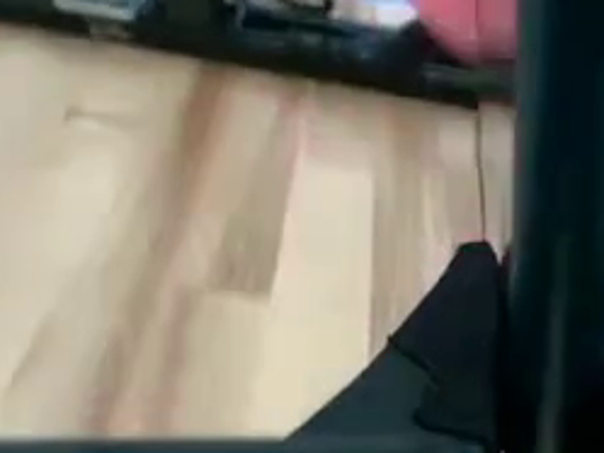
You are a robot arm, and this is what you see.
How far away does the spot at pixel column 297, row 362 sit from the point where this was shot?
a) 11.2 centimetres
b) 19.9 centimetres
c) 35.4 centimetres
c)
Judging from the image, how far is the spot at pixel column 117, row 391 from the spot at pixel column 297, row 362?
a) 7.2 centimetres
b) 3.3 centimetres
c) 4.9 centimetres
a)
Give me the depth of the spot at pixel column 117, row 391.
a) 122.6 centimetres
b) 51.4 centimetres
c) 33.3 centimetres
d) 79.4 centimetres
c)
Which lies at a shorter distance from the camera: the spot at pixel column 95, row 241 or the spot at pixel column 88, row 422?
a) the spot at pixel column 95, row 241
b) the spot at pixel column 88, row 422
b)
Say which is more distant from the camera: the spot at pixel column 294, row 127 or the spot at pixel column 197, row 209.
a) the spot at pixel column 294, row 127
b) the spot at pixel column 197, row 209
a)
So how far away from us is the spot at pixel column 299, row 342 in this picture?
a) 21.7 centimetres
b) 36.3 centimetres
b)
